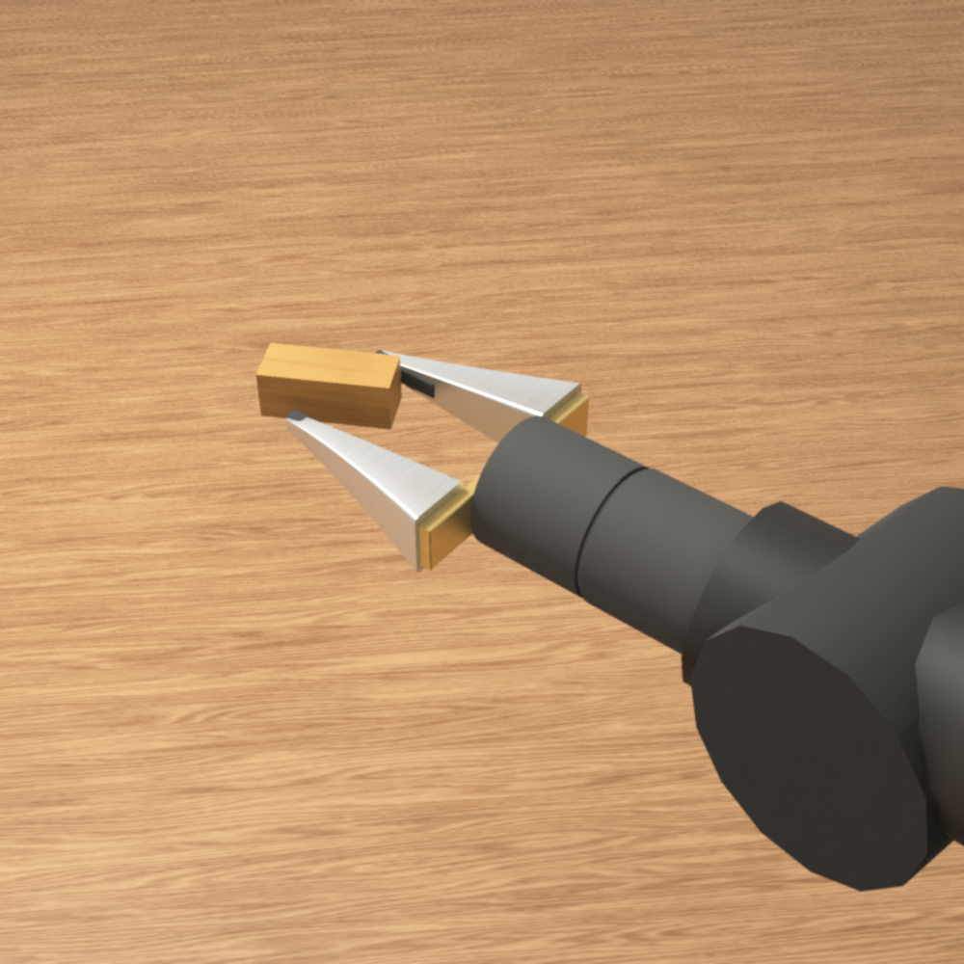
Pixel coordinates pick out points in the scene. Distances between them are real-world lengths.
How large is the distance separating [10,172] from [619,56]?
132.3 centimetres

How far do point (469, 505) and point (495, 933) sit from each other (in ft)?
3.32

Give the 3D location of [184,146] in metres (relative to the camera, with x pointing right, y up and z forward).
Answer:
(-0.597, 0.674, 2.969)

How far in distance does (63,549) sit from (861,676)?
167.3 centimetres

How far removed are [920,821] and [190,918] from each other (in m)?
1.20

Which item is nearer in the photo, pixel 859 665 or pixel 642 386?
pixel 859 665

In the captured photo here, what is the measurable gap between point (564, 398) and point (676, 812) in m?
1.07

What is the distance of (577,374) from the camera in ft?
7.54

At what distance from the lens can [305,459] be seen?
2.15 meters

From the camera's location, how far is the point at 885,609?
49.9 cm

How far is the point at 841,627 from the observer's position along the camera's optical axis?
0.49 metres

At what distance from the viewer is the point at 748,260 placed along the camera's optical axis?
255.5cm

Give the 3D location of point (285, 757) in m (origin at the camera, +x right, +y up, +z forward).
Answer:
(-0.226, -0.317, 1.702)

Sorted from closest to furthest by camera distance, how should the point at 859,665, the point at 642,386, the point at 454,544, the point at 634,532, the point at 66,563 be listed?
1. the point at 859,665
2. the point at 634,532
3. the point at 454,544
4. the point at 66,563
5. the point at 642,386

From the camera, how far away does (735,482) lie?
81.74 inches

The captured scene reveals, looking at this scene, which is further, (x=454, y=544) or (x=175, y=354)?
(x=175, y=354)

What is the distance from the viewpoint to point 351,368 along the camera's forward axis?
665 mm

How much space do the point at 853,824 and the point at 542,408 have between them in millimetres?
223

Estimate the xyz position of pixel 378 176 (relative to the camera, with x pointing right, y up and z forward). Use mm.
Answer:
(-199, 586, 2840)

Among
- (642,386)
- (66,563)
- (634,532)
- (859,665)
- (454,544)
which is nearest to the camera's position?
(859,665)

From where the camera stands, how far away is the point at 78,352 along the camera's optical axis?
2.38 meters

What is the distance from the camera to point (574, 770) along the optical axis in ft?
5.50
